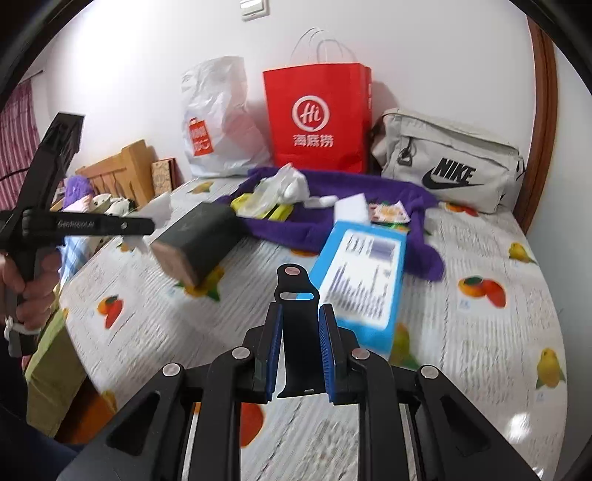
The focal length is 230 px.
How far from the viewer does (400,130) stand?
0.396 m

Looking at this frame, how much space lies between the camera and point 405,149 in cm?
40.3

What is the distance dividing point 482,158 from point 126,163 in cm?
130.2

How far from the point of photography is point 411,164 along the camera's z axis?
0.404 meters

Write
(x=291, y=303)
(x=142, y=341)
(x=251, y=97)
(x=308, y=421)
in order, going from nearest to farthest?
1. (x=291, y=303)
2. (x=308, y=421)
3. (x=142, y=341)
4. (x=251, y=97)

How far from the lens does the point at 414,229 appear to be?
30.0 centimetres

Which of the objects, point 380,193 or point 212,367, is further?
point 380,193

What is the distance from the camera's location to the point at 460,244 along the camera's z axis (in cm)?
31.2

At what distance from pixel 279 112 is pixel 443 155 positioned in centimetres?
37.7

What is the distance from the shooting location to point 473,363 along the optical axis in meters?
0.169

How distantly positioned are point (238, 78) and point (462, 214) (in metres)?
0.587

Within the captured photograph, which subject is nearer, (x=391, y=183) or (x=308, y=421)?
(x=308, y=421)

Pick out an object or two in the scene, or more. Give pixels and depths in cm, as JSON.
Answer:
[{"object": "black watch strap", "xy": [296, 318], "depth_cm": 12.1}]

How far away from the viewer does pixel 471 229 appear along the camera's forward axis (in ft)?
1.120

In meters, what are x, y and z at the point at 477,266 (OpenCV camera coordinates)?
(0.270, 0.023, 0.270)

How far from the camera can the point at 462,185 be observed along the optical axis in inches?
14.54

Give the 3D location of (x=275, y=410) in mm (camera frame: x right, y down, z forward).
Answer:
(-22, 141, 166)

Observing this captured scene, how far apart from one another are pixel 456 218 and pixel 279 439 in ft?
1.499
